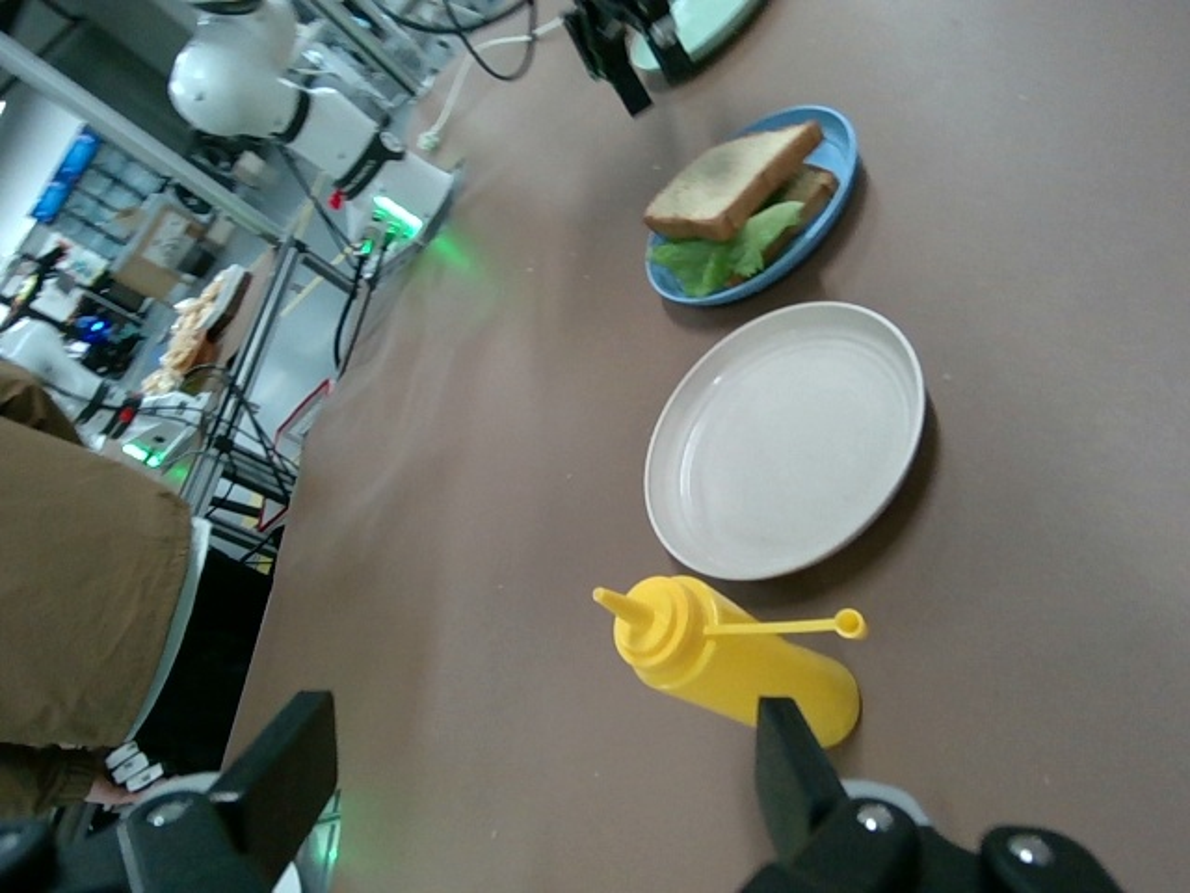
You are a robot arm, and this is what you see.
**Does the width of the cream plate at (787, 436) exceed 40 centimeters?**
no

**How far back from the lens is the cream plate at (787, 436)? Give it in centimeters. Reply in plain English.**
Seen from the camera, the cream plate at (787, 436) lies at a depth of 47 centimeters.

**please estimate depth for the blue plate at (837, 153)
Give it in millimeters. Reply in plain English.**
The camera is separated from the blue plate at (837, 153) by 564 millimeters.

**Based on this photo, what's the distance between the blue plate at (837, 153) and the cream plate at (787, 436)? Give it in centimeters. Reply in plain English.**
Going straight from the blue plate at (837, 153) to the cream plate at (787, 436) covers 25 centimeters.

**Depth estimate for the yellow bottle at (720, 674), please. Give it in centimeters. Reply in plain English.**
The yellow bottle at (720, 674) appears at a camera distance of 28 centimeters.

